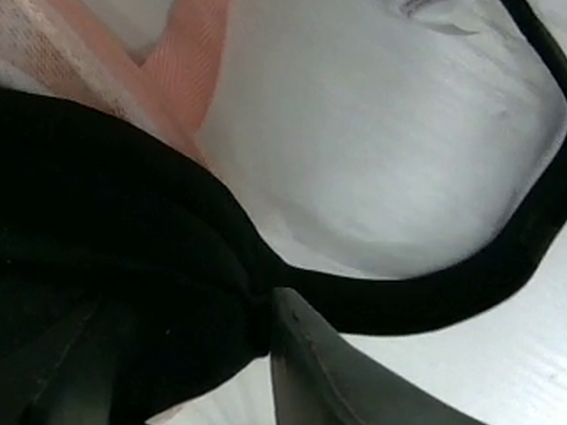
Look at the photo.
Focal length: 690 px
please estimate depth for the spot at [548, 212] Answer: 6.6 inches.
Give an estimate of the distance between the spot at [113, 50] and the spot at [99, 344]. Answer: 2.6 inches.
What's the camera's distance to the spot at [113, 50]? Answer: 5.9 inches.
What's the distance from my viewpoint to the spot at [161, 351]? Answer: 6.3 inches.
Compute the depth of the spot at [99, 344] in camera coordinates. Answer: 4.7 inches.
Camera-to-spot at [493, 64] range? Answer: 6.1 inches.
